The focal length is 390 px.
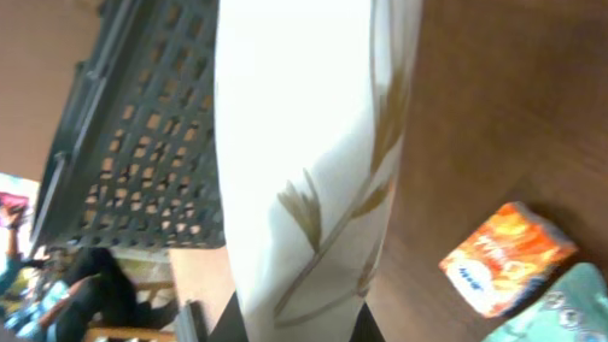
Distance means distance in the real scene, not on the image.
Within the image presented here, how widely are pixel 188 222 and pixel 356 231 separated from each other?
0.47 m

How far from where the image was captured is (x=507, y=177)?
1.072 feet

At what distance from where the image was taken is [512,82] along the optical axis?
346 mm

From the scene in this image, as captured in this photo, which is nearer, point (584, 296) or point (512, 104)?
point (584, 296)

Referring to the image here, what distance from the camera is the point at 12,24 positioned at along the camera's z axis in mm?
735

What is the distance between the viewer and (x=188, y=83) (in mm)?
416

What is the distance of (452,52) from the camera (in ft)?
1.32

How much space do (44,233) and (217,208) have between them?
0.20 m

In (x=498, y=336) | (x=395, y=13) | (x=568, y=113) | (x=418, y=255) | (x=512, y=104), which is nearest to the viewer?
(x=395, y=13)

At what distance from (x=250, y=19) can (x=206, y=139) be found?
1.341 feet

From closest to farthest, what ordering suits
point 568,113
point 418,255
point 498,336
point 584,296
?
point 584,296 < point 498,336 < point 568,113 < point 418,255

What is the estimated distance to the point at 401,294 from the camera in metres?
0.37

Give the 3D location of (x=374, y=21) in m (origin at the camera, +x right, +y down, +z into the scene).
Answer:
(0.011, -0.024, 0.062)

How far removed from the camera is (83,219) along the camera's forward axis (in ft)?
1.45

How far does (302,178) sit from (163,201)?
1.450ft

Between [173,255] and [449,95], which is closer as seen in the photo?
[449,95]

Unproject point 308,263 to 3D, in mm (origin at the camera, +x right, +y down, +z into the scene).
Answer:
(1, 16, 71)

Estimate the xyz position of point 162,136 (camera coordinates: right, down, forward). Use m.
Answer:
(-0.159, -0.039, 0.431)

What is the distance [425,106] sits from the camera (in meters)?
0.41

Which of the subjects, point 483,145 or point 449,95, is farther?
point 449,95

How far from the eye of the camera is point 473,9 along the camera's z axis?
0.40 metres

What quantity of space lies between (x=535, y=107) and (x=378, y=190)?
0.31 m

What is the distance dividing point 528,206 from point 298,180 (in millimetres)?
296
